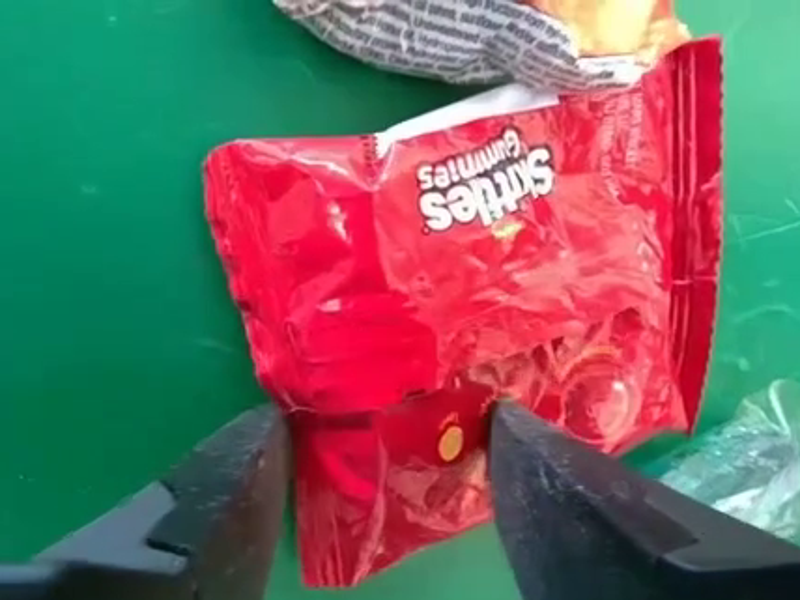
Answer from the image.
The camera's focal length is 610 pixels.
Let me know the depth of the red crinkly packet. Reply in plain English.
It's roughly 8.9 centimeters from the lens.
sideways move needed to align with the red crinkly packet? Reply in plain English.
About 0.9 centimeters to the right, I think.
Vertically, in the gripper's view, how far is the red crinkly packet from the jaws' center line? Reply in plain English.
2.6 centimeters up in the tool frame.
